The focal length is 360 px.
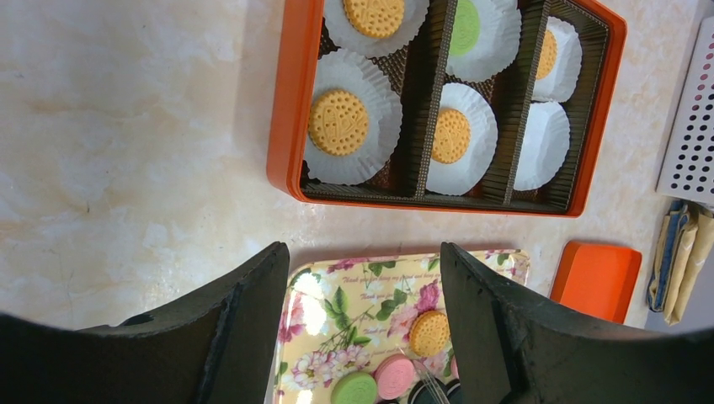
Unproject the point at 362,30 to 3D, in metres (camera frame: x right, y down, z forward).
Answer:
(0.000, -0.126, 0.266)

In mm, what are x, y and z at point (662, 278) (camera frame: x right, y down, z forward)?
(517, 132, 622)

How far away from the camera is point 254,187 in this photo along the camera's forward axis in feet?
0.87

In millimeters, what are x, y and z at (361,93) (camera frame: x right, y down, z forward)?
(-1, -83, 275)

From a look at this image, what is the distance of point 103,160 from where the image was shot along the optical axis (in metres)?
0.22

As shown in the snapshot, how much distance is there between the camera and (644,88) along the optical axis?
19.87 inches

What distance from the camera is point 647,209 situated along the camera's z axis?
584mm

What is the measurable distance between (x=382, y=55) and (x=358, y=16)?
0.03 m

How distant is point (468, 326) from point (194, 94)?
0.22 meters

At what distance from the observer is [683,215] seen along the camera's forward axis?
600mm

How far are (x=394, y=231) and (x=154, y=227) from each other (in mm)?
193

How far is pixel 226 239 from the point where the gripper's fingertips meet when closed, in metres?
0.15

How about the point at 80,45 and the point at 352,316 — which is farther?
the point at 352,316

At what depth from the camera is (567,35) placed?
0.38 m

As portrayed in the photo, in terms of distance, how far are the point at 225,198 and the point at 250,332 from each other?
0.574ft

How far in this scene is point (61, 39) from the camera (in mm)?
196

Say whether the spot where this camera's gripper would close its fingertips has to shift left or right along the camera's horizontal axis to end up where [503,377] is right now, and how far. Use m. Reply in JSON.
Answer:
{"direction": "right", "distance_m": 0.032}

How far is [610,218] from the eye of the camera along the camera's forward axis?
530 millimetres

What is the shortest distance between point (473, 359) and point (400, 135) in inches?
8.70

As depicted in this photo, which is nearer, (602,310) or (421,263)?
(421,263)

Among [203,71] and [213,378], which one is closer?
[213,378]

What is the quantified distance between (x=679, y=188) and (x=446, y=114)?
47.8 cm

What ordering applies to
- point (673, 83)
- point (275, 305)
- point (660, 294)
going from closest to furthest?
point (275, 305)
point (673, 83)
point (660, 294)

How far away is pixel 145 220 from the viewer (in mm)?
233

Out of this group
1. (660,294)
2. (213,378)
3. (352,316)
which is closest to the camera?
(213,378)

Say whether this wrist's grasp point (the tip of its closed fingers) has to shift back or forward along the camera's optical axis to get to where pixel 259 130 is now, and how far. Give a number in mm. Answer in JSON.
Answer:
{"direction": "forward", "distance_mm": 109}

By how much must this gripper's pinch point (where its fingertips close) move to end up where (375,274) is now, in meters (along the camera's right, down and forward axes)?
(0.012, 0.047, 0.181)
